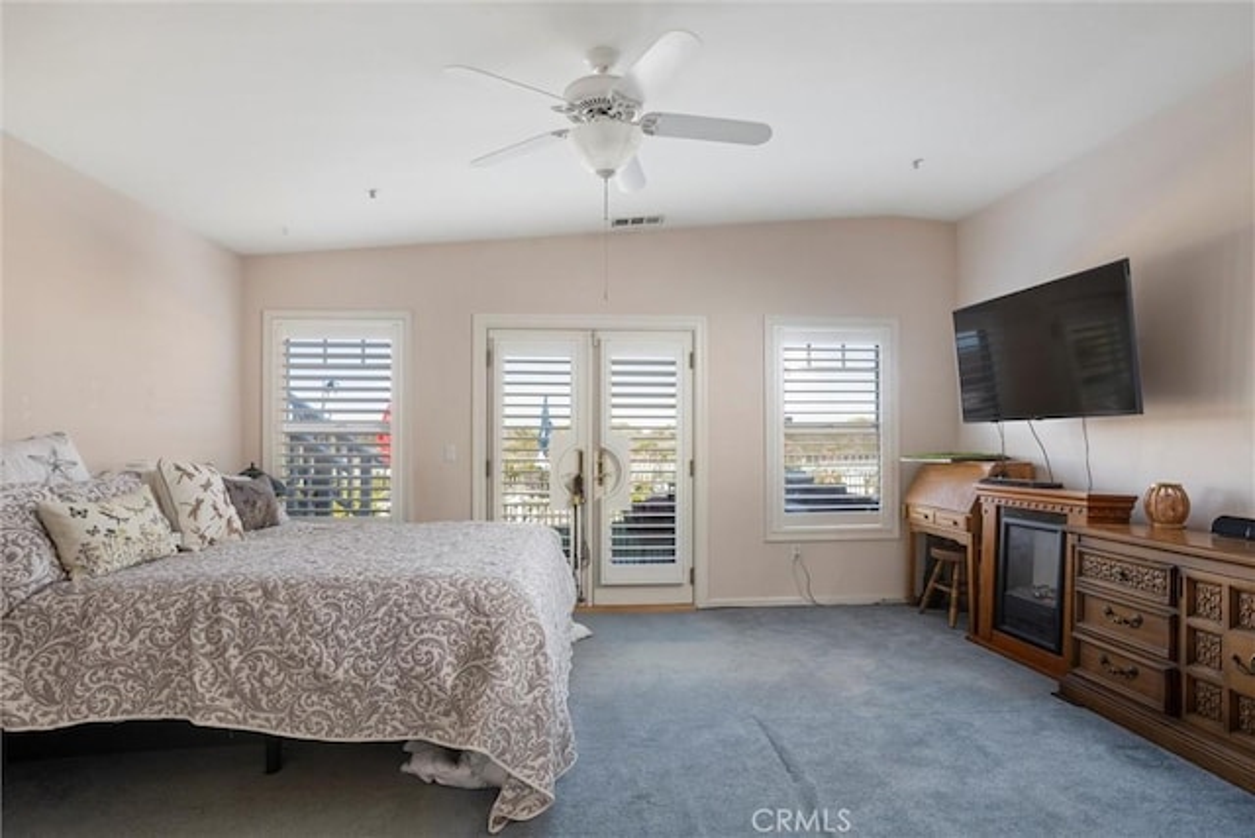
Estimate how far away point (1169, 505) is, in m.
2.81
